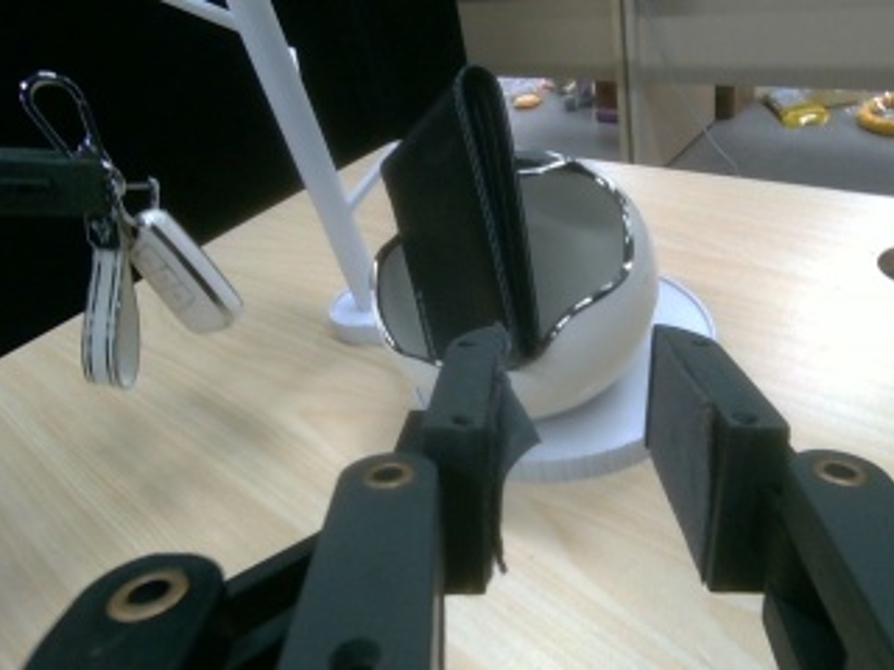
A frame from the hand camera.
width of the key fob @ (180,272) in scene:
3.2 cm
approx. length of the key fob @ (180,272):
6.5 cm
farther from lens, the black wallet @ (451,174) or the key fob @ (180,272):
the key fob
the white bowl @ (585,227) distance from viewpoint:
31.2 cm
